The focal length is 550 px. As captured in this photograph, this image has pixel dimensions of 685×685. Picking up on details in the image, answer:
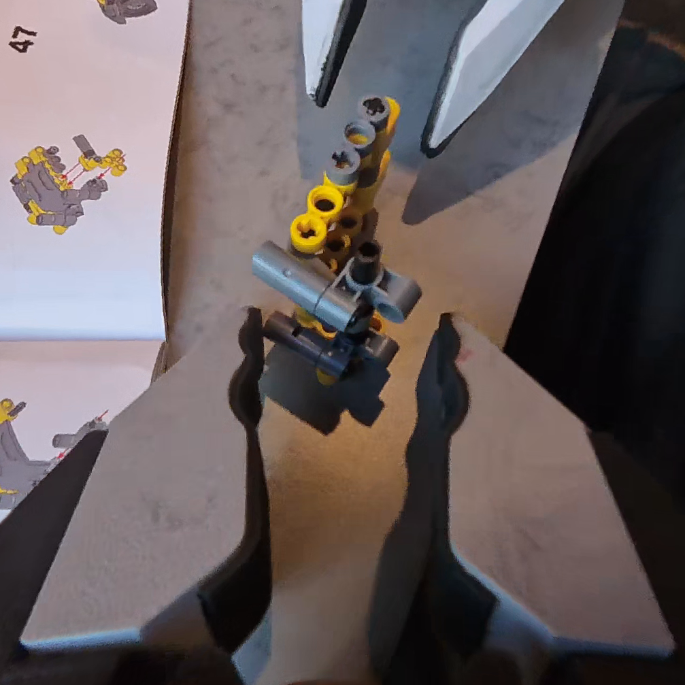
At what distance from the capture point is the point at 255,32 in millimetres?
189

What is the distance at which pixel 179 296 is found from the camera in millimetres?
157

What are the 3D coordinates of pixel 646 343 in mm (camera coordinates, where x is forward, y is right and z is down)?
(155, 87, 1)

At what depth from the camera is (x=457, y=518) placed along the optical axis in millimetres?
76

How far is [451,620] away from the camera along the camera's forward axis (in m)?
0.072

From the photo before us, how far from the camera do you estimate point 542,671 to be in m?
0.062

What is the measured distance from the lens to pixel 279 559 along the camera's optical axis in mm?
135

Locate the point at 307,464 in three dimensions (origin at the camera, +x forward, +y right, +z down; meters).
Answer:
(0.143, -0.009, 0.033)

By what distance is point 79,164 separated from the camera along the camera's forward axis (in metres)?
0.157

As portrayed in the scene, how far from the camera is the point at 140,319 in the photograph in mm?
149

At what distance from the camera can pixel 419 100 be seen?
182mm
